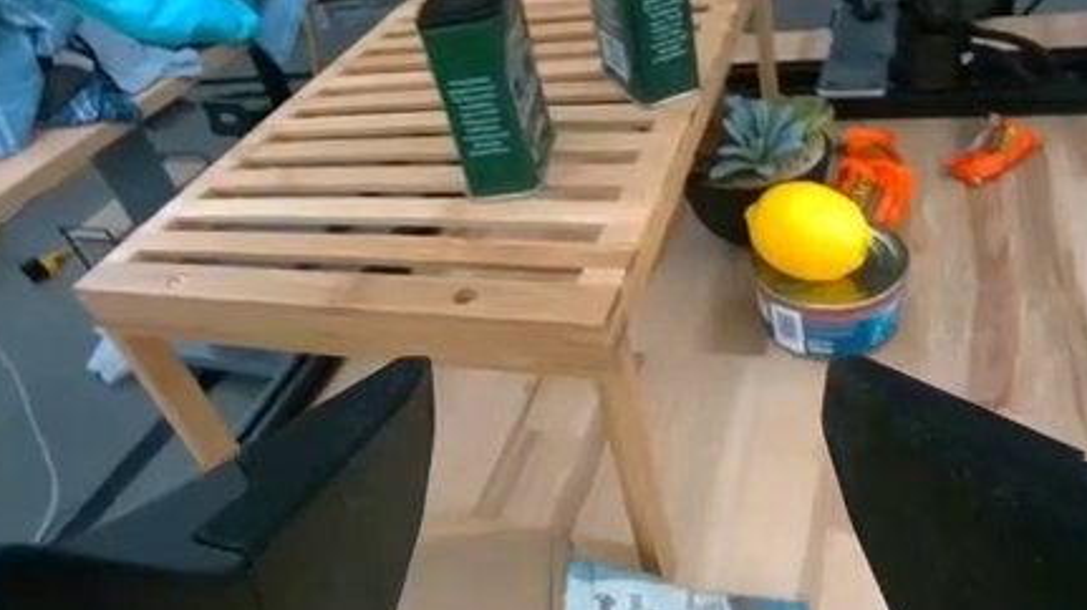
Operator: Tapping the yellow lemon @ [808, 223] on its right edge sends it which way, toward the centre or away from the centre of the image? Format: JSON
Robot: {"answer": "toward the centre"}
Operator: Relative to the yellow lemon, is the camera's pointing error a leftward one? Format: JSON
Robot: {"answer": "yes"}
